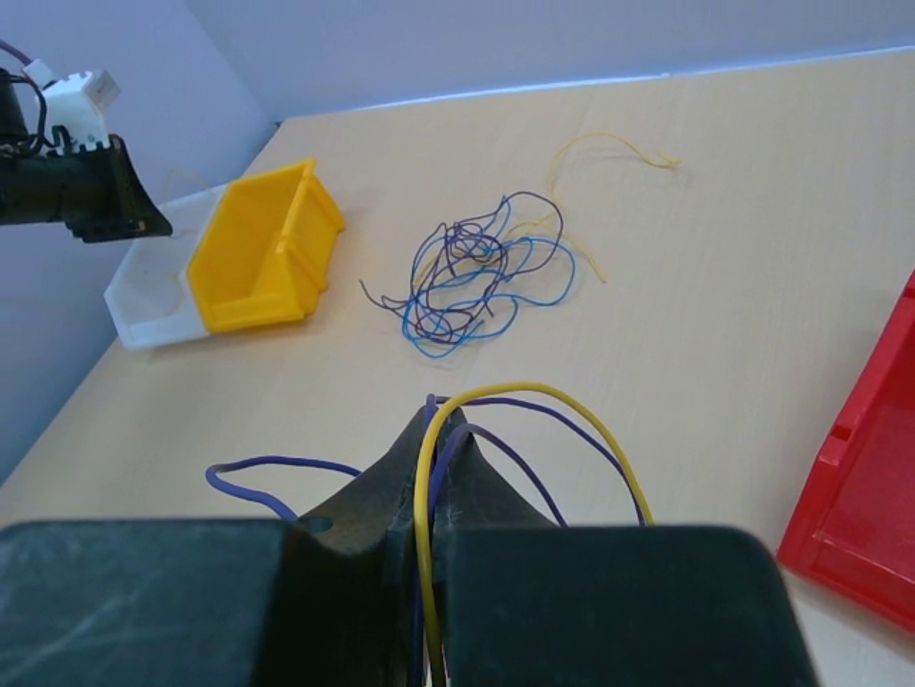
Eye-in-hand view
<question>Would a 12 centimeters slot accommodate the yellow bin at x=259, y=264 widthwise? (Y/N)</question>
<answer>N</answer>
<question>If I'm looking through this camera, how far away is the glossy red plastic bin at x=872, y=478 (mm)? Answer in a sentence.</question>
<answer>Measured from the camera, the glossy red plastic bin at x=872, y=478 is 307 millimeters away.</answer>
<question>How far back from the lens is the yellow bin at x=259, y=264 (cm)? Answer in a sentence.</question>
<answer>The yellow bin at x=259, y=264 appears at a camera distance of 65.4 centimeters.</answer>
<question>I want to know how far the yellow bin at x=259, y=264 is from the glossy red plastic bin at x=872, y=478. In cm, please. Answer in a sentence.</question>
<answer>Measured in 3D, the distance from the yellow bin at x=259, y=264 to the glossy red plastic bin at x=872, y=478 is 60.1 centimeters.</answer>
